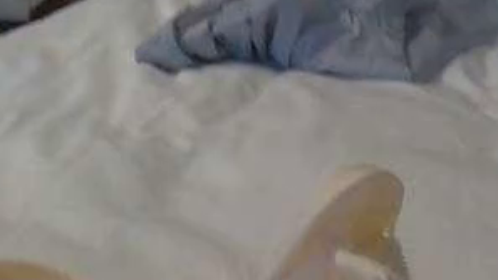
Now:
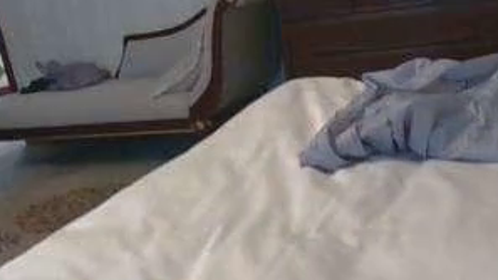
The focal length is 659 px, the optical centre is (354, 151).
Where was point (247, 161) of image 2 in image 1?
[71, 52]
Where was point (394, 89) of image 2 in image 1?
out of view
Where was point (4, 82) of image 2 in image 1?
out of view
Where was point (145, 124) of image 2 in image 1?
out of view
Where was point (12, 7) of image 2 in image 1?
out of view
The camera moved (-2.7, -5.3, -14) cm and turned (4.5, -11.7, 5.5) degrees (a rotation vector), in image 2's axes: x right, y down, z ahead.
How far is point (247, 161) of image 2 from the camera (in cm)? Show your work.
Match in image 1: (71, 52)
Lens distortion: small
Without the rotation = (71, 52) rotated by (-4.5, 11.7, -5.5) degrees = (216, 128)
Shift in y = 128 - 161 = -33 px
Pixels from centre = 128 - 151 = -23 px
Depth = (focal length * move down - pixels from centre * move ahead) / shift = (659 * (-5.3) - (-23) * (-14)) / (-33) = (-3492.7 - 322) / (-33) = -3814.7 / (-33) = 115.6 cm
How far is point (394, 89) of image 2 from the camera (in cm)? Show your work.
Match in image 1: out of view, so can't triangulate
Depth ~ 120.1 cm
